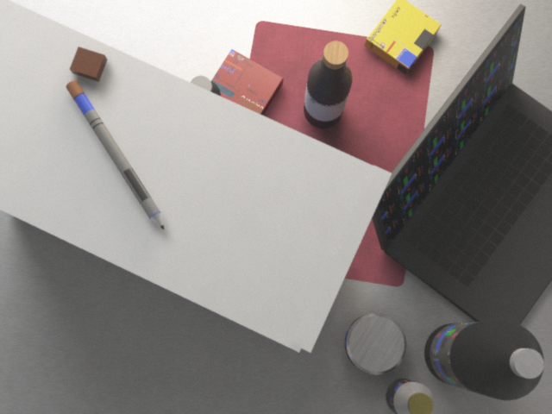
Q1. If I'm looking through this camera, how far away is pixel 230,53?
A1. 1097 millimetres

Q2. Say which is nearer to the lens: the bottle seen at 486,358 or the box seen at 247,82.
A2. the bottle

Q3. Report the point-to-point distance between pixel 436,363 and the block seen at 88,64.
A3. 626 millimetres

Q4. Give me the range from the camera to pixel 453,341.
A4. 901 millimetres

